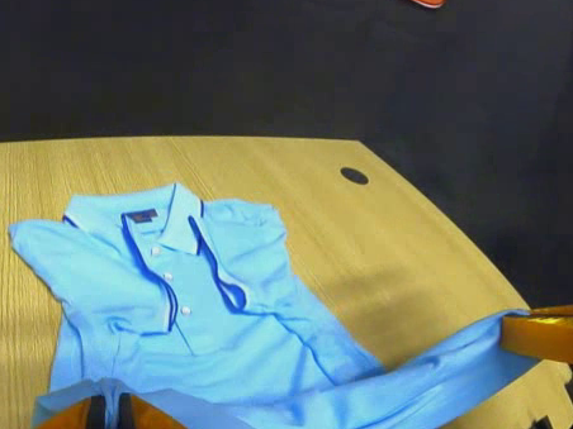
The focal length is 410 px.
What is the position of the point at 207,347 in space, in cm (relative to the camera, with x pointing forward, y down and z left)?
(34.8, 13.7, 6.5)

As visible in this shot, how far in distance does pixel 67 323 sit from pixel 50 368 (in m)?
0.052

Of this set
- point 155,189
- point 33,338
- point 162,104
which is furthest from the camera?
point 162,104

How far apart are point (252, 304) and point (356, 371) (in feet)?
0.435

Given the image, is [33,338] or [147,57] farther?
[147,57]

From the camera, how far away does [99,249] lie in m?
0.387

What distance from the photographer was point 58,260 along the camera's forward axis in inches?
13.86

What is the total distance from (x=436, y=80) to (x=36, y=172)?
0.813m

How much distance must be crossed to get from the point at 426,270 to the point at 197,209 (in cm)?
35.1

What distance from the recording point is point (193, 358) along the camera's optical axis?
1.089 ft

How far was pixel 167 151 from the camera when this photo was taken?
25.65 inches

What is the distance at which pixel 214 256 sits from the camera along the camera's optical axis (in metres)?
0.440

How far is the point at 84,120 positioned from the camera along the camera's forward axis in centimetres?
56.5

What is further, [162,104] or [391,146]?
[391,146]

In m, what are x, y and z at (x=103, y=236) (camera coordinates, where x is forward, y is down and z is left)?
(0.405, 0.027, 0.197)

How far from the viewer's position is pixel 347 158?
84.2 cm

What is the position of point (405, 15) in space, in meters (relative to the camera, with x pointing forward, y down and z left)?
(0.631, -0.383, -0.253)

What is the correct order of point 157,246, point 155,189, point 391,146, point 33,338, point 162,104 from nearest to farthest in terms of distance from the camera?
point 33,338
point 157,246
point 155,189
point 162,104
point 391,146

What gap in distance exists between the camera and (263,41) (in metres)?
0.605

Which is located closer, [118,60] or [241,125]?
[118,60]

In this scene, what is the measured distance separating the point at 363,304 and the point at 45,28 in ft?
1.877

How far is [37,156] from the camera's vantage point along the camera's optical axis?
0.532 meters

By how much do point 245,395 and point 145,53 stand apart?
522 millimetres
